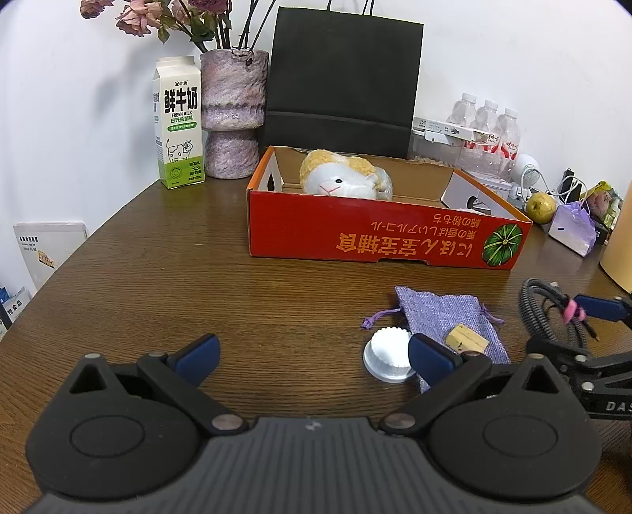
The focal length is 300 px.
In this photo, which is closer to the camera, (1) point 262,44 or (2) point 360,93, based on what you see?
(2) point 360,93

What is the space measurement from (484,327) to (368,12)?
1.960 ft

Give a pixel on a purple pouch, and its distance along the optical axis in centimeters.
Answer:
(446, 320), 22.4 centimeters

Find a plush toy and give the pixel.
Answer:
[340,180]

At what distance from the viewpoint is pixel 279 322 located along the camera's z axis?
0.22 metres

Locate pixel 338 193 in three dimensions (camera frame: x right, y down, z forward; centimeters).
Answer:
(2.2, -6.4, 26.6)

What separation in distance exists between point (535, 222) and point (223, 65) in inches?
26.52

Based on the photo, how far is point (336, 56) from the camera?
0.40m

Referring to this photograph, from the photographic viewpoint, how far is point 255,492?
3.8 centimetres

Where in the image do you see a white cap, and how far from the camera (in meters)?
[389, 354], 0.181 meters

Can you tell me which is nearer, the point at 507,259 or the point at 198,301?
the point at 198,301

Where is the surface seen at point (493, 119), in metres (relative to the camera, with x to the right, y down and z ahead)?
(0.411, -0.330, 0.526)

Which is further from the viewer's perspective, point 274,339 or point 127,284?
point 127,284

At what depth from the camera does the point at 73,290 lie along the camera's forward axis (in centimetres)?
22.1

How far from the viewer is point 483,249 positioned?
29.7cm

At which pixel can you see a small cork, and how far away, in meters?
[468, 339], 0.198 meters

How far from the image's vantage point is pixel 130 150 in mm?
562

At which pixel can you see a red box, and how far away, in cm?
(379,237), 28.4 cm

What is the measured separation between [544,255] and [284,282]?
41.9cm

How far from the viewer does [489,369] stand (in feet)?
0.26

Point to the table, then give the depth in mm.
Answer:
(158,277), 256 mm

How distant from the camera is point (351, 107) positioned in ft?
1.47

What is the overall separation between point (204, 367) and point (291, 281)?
158 millimetres
